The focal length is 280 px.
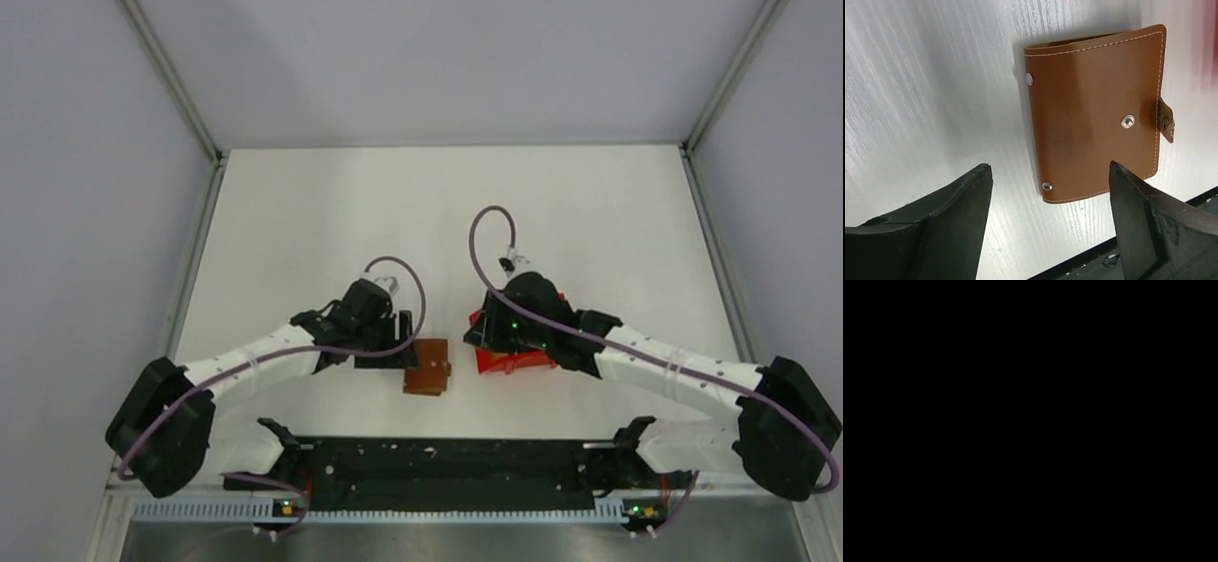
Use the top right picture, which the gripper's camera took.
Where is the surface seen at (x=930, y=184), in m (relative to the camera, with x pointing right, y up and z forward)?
(-0.057, -0.025, 0.163)

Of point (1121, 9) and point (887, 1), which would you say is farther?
point (1121, 9)

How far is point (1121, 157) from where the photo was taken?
0.179 metres

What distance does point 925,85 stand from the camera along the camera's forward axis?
139 mm

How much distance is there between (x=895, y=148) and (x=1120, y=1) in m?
0.146

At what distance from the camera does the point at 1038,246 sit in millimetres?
219

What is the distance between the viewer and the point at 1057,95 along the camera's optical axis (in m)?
0.150

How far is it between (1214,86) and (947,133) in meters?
0.202

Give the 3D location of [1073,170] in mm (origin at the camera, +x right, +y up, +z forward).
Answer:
(27, -19, 176)

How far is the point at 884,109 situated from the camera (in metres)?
0.137

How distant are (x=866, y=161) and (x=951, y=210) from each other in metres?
0.080

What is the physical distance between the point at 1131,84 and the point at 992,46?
0.080 metres

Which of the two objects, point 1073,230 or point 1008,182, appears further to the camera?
point 1073,230

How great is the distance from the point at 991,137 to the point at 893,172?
55 mm

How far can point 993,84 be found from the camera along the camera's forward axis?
150 millimetres

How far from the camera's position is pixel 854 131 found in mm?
137

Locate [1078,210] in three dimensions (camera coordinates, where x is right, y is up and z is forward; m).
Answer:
(0.037, -0.055, 0.217)

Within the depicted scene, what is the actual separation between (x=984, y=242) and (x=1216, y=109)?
212 mm

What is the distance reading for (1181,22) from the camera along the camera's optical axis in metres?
0.174

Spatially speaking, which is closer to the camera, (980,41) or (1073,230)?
(980,41)

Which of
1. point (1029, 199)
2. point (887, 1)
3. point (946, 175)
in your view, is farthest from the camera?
point (1029, 199)

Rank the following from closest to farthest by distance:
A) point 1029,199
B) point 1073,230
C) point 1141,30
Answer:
point 1141,30 → point 1029,199 → point 1073,230

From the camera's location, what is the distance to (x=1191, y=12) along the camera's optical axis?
173 millimetres
